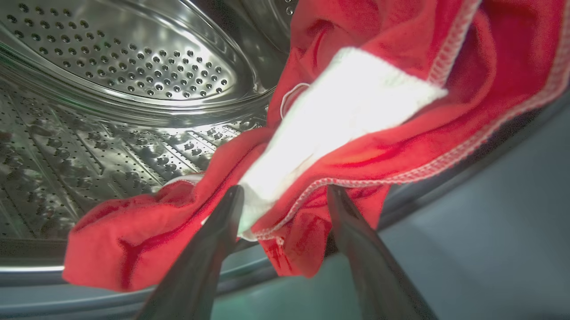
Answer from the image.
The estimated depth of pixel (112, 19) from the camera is 24.4 cm.
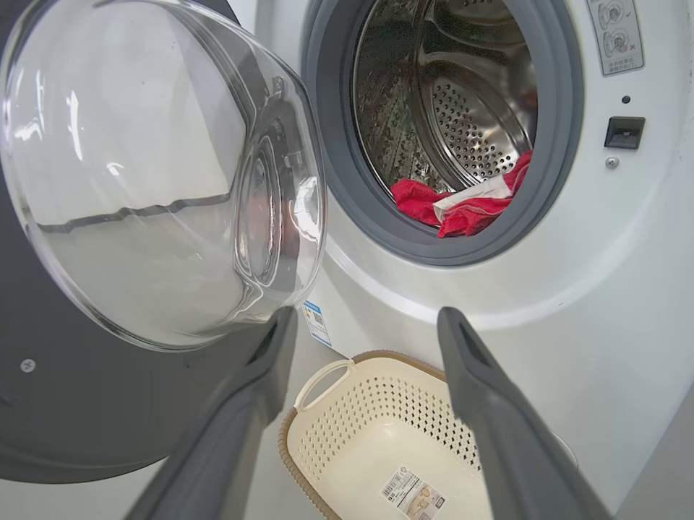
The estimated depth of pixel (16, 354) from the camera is 18.1 cm.
